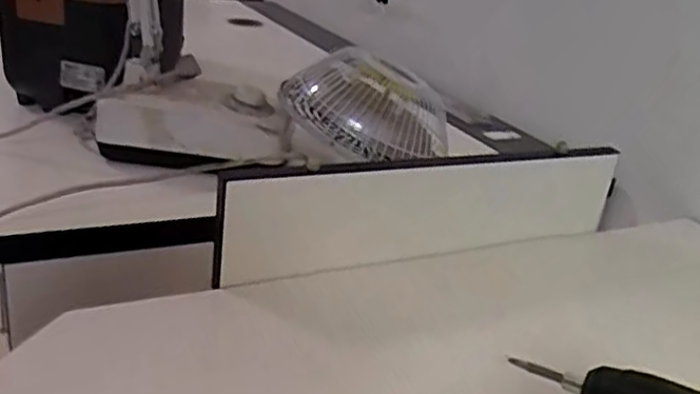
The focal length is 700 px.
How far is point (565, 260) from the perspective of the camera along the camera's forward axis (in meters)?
0.63

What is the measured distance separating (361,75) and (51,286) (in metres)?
0.36

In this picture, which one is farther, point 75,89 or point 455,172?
point 75,89

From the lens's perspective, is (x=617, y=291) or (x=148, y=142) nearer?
(x=617, y=291)

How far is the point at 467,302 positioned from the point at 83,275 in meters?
0.34

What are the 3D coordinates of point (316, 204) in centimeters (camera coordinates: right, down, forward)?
(-2.6, 0.6, 53.9)

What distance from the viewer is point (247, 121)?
70.0 centimetres

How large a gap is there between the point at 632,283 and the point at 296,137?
1.357 ft

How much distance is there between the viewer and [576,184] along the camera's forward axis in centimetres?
64.1

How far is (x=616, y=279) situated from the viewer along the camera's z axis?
614mm

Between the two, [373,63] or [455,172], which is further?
[373,63]

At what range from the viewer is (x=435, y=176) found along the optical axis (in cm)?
57.3

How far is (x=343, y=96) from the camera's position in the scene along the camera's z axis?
687 mm

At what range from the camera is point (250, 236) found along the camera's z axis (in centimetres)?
53.0

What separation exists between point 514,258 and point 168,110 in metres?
0.37

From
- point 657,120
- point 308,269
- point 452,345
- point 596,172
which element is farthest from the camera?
point 657,120

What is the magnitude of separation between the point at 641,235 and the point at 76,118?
605 millimetres

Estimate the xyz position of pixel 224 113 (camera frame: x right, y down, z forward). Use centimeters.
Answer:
(-12.8, -8.5, 70.7)

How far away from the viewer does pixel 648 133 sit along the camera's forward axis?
84.2 cm

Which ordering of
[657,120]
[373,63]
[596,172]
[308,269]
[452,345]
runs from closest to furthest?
[452,345]
[308,269]
[596,172]
[373,63]
[657,120]

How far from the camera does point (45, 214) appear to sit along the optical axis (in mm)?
570

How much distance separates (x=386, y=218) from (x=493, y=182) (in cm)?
10.3

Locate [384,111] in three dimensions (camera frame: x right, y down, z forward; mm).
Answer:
(34, -86, 694)
